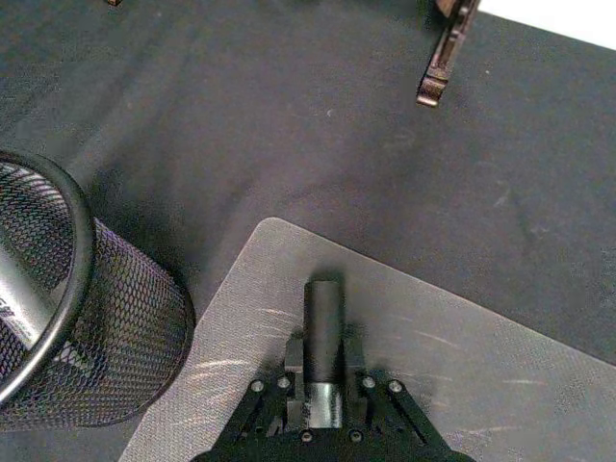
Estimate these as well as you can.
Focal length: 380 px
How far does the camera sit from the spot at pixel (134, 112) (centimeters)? 24.7 centimetres
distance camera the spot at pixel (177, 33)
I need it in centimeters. 27.4 centimetres
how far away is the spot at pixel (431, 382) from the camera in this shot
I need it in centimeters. 17.6 centimetres
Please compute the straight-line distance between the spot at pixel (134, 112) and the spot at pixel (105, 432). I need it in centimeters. 18.7 centimetres
